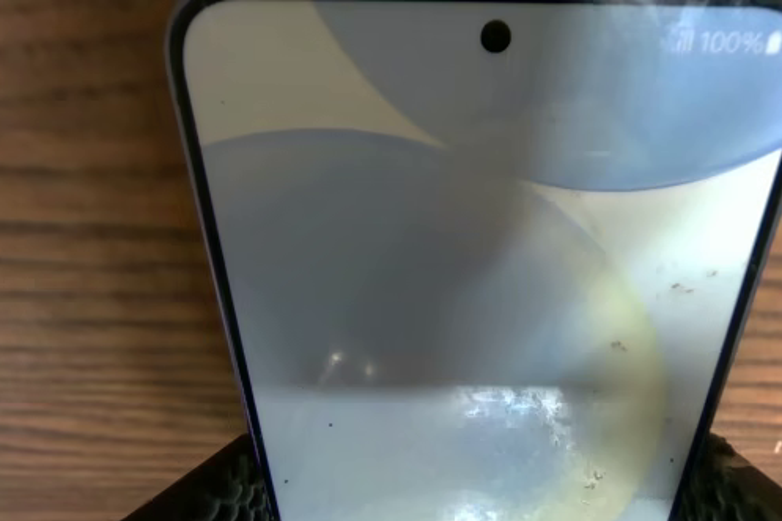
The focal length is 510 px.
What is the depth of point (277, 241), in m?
0.068
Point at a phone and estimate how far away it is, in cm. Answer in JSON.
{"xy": [494, 170], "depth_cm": 6.3}
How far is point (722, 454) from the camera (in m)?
0.084
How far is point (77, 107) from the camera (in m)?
0.072
